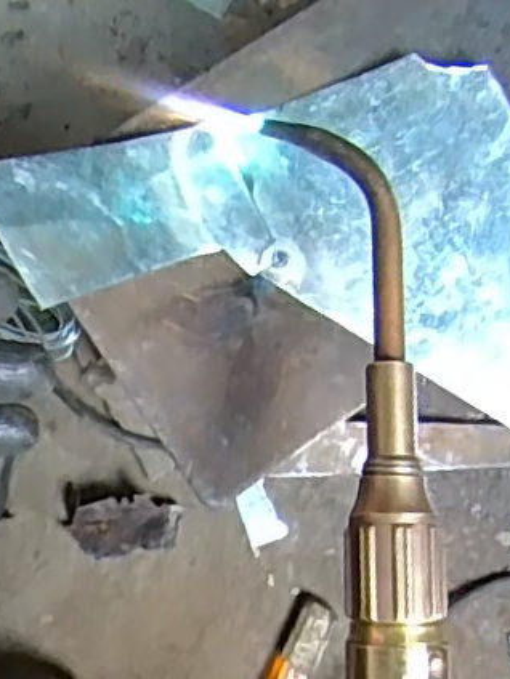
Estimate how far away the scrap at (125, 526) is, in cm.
52.9
